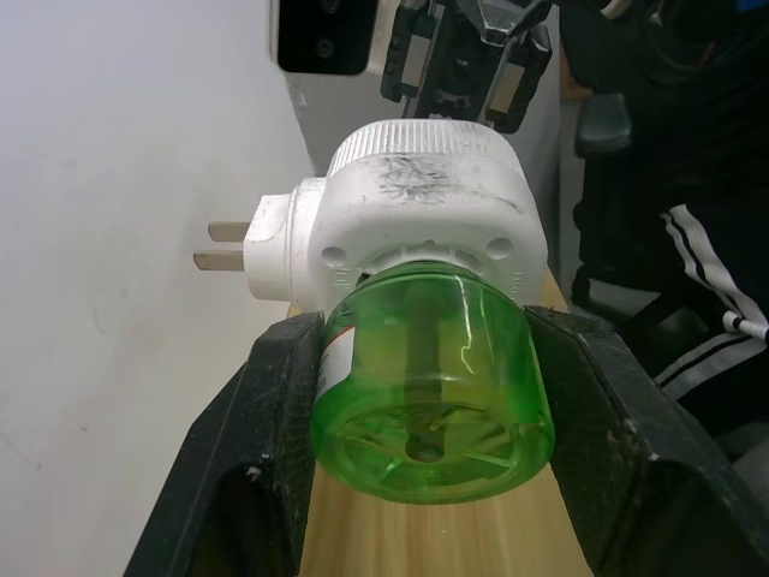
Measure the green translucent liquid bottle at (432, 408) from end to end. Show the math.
Physical size ≈ 4.3 cm
Endpoints: (432, 262), (432, 503)
Size in pixels = 503 - 262 = 241 px
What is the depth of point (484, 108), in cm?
17.1
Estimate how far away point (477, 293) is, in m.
0.081
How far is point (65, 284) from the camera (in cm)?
23.8
